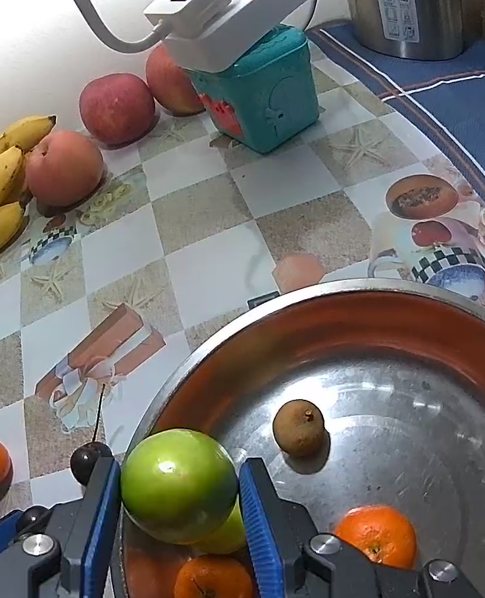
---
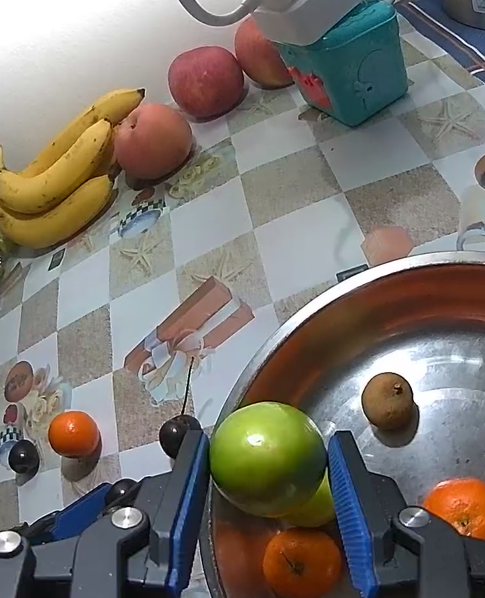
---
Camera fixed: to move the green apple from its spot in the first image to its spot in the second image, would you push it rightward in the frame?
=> yes
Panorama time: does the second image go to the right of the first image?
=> no
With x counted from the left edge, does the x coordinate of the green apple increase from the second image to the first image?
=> no
